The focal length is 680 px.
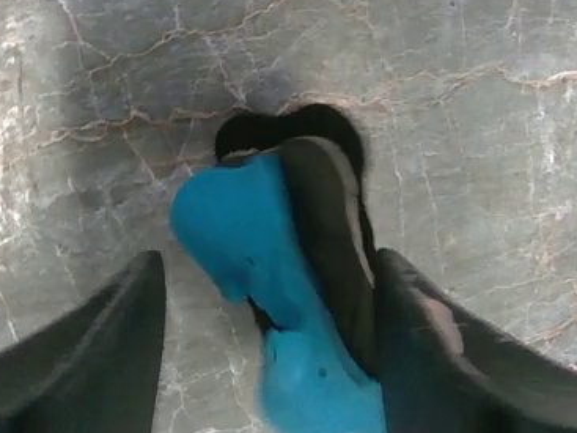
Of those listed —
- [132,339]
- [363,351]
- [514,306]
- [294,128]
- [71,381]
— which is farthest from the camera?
[514,306]

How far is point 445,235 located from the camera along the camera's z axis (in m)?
0.19

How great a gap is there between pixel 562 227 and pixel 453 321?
0.360 ft

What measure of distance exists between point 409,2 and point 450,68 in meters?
0.02

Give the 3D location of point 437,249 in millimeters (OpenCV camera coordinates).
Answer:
(42, 9, 192)

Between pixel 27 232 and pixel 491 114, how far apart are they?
0.406ft

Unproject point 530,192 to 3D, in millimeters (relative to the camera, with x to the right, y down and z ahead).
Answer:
(68, -7, 193)

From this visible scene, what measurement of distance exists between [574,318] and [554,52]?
82mm

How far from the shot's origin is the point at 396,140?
17.9 cm

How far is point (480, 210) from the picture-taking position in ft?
0.63

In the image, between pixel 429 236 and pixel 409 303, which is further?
pixel 429 236

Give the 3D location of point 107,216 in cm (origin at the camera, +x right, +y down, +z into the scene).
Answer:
(-4.5, 0.0, 16.8)

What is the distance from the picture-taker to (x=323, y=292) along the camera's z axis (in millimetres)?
146

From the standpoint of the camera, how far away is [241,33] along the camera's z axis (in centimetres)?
16.2

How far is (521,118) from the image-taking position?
0.607ft

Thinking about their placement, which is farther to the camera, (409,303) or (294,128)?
(294,128)

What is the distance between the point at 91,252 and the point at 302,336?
60mm

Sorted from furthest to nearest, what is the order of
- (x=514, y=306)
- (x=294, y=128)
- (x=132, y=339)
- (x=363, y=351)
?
(x=514, y=306)
(x=294, y=128)
(x=363, y=351)
(x=132, y=339)

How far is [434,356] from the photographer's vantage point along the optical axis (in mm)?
90

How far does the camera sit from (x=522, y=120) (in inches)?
7.30

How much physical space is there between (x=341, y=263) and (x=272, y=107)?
4.6 cm

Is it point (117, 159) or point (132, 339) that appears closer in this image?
point (132, 339)

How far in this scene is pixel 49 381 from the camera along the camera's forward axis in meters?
0.08
